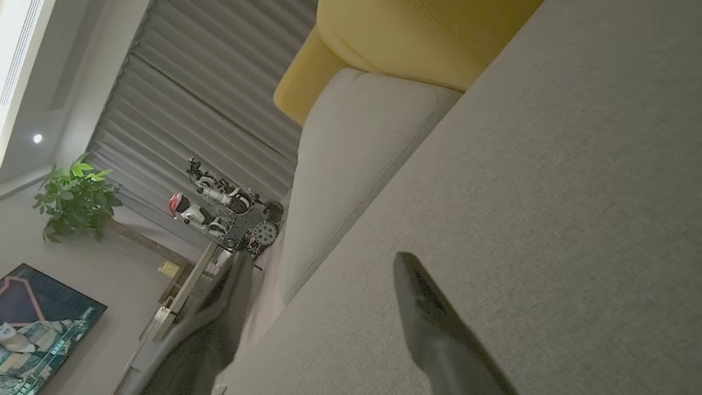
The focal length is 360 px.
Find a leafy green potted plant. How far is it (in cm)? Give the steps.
Position in the image: (76, 196)
Opposite edges: (40, 213), (119, 188)
Size in pixels = sqrt((119 - 40)**2 + (213 - 188)**2) = 83 px
Physical size ~ 73.3 cm
Distance from the camera = focal length * physical size / size in pixels = 360 * 73.3 / 83 = 317.9 cm
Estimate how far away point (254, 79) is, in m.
3.602
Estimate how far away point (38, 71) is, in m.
2.941
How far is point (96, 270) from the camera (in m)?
3.262
